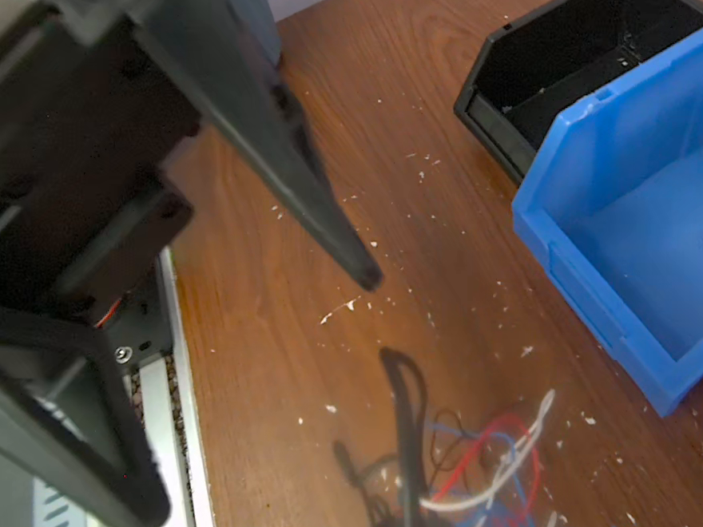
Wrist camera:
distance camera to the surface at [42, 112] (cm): 13.0
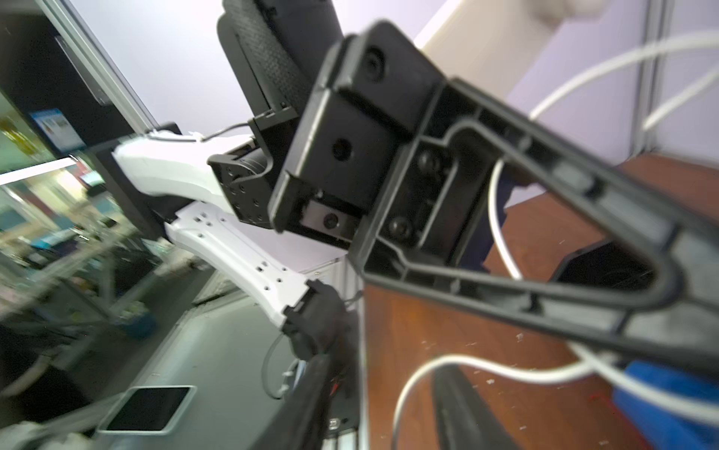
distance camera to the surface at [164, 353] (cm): 69.4
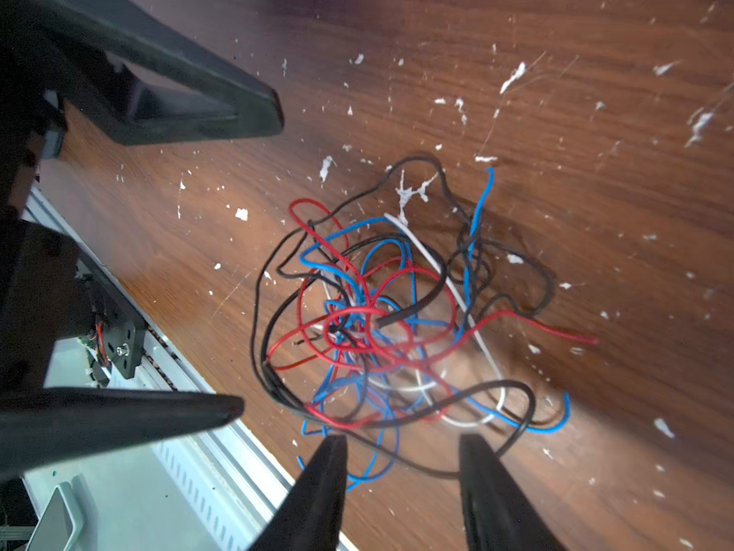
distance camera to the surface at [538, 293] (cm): 12.8
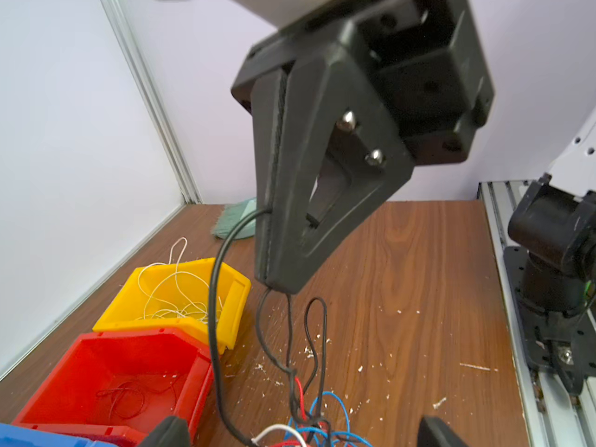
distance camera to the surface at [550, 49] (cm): 48.2
